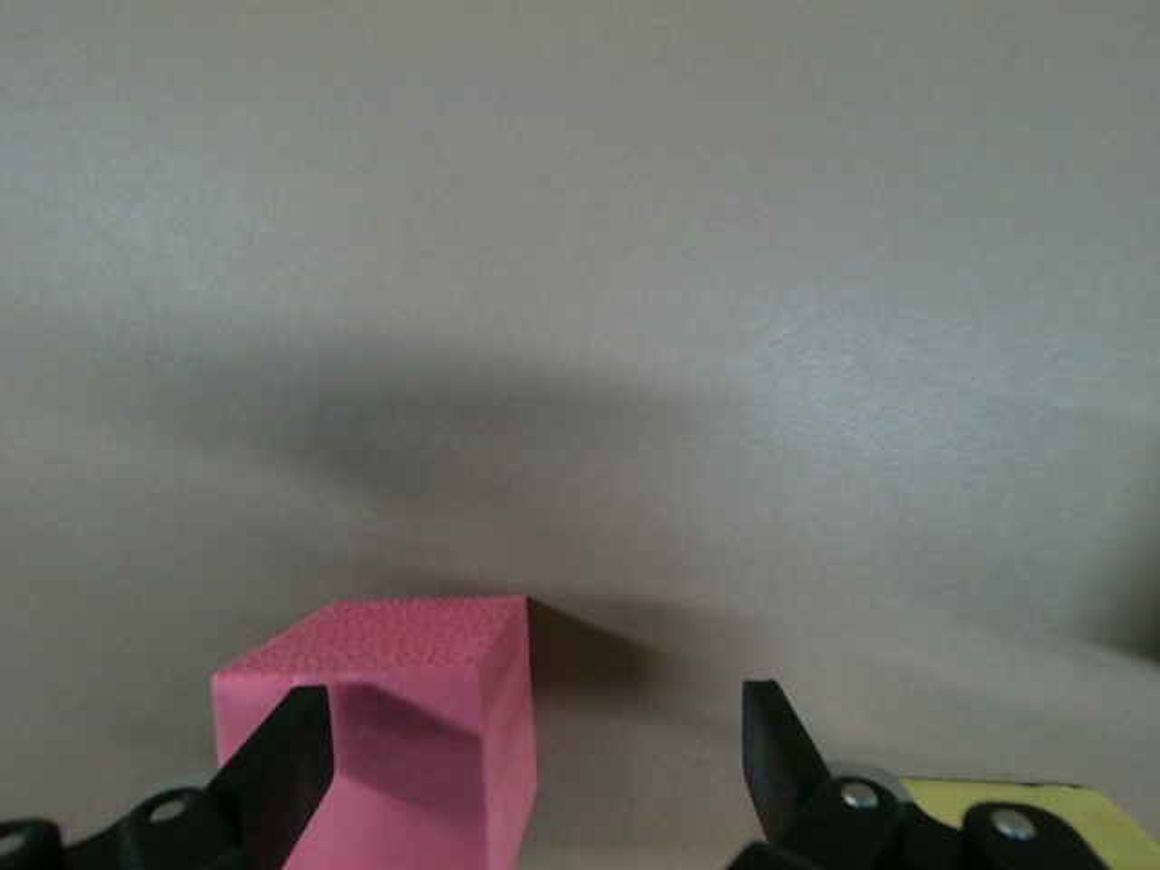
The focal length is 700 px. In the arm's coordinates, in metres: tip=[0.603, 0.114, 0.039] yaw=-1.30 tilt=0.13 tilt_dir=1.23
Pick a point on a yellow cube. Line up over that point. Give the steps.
Yellow cube: at (1097, 821)
Where the gripper would land: (560, 637)
Error right in the picture: about 0.141 m
Error up in the picture: about -0.043 m
Picture right, in the arm's axes = (cos(yaw), sin(yaw)) = (cos(-1.30), sin(-1.30)) = (0.267, -0.964)
Picture up, in the arm's axes = (-sin(yaw), cos(yaw)) = (0.964, 0.267)
Move = error right * picture right + error up * picture up = 0.141 * (0.267, -0.964) + (-0.043) * (0.964, 0.267) = (-0.004, -0.147) m
Goal = tip + move = (0.603, 0.114) + (-0.004, -0.147) = (0.599, -0.033) m
Length of the move = sqrt((-0.004)^2 + (-0.147)^2) = 0.147 m
Lined up before moving (within 0.02 m)? 0.147 >= 0.02, so no
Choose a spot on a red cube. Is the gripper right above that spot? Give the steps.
Red cube: at (392, 725)
Where the gripper would land: (560, 637)
Error right in the picture: about -0.028 m
Error up in the picture: about 0.000 m
Picture right, in the arm's axes = (cos(yaw), sin(yaw)) = (cos(-1.30), sin(-1.30)) = (0.267, -0.964)
Picture up, in the arm's axes = (-sin(yaw), cos(yaw)) = (0.964, 0.267)
Move = error right * picture right + error up * picture up = -0.028 * (0.267, -0.964) + 0.000 * (0.964, 0.267) = (-0.007, 0.027) m
Goal = tip + move = (0.603, 0.114) + (-0.007, 0.027) = (0.596, 0.141) m
Length of the move = sqrt((-0.007)^2 + 0.027^2) = 0.028 m
Lined up (within 0.02 m)? 0.028 >= 0.02, so no
